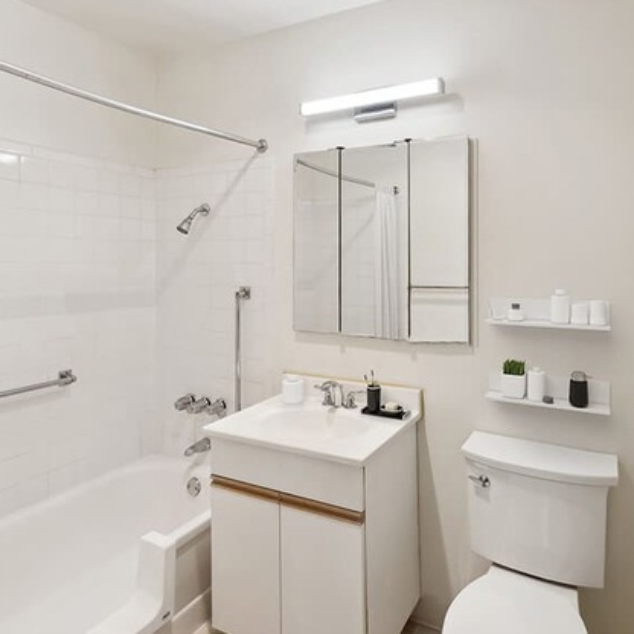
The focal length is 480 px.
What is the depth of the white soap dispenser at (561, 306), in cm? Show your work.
Edges: (560, 289), (559, 324)
True size ≈ 11.9 cm
Apparent size = √((560 - 559)² + (324 - 289)²) = 35 px
Distance from the camera = focal length · true size / apparent size = 480 · 11.9 / 35 = 163.2 cm
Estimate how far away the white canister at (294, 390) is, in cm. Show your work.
Edges: (293, 374), (293, 405)
True size ≈ 13.1 cm
Apparent size = 405 - 374 = 31 px
Distance from the camera = focal length · true size / apparent size = 480 · 13.1 / 31 = 202.8 cm
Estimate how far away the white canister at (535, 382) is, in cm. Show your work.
Edges: (537, 367), (536, 402)
True size ≈ 12.1 cm
Apparent size = √((537 - 536)² + (402 - 367)²) = 35 px
Distance from the camera = focal length · true size / apparent size = 480 · 12.1 / 35 = 165.9 cm
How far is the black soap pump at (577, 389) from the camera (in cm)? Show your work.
Edges: (578, 370), (578, 408)
True size ≈ 12.8 cm
Apparent size = 408 - 370 = 38 px
Distance from the camera = focal length · true size / apparent size = 480 · 12.8 / 38 = 161.7 cm
